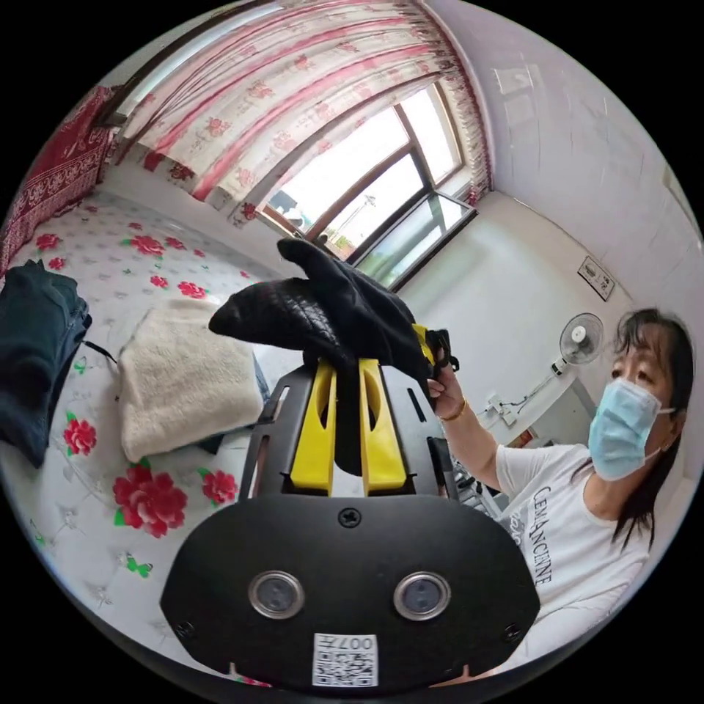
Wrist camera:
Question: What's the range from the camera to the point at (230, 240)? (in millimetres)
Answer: Maybe 1103 mm.

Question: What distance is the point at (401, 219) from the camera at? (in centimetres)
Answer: That's 183.0 cm.

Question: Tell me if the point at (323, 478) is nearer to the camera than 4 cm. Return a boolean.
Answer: false

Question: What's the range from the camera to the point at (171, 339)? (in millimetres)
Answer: It's 313 mm away.

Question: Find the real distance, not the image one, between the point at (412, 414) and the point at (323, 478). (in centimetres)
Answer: Approximately 4.5 cm.

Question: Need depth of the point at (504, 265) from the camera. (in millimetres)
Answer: It's about 1620 mm away.

